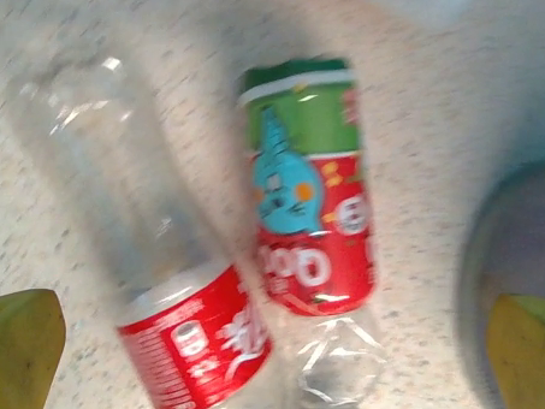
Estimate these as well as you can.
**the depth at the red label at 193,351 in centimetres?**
19.3

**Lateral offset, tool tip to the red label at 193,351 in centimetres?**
3.3 to the left

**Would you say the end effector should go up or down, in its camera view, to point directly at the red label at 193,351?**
down

